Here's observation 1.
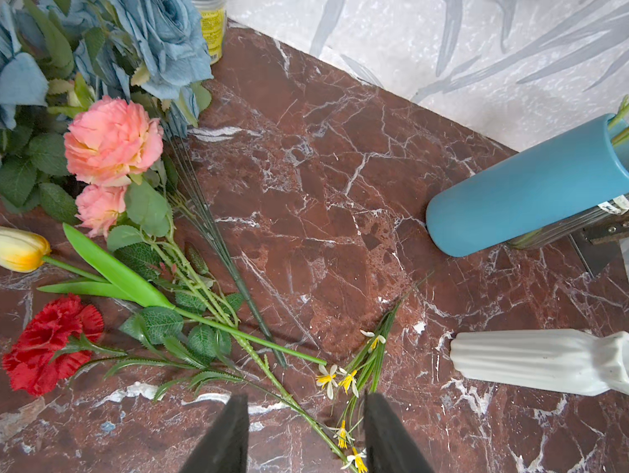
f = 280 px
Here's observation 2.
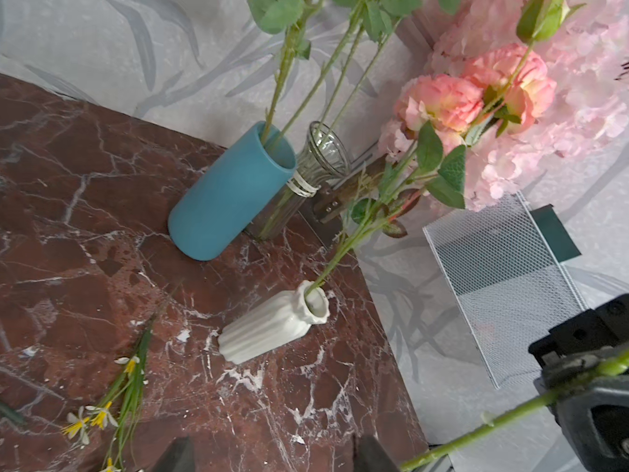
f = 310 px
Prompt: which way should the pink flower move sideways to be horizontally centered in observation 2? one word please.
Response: left

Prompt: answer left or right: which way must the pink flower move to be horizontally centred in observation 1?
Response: right

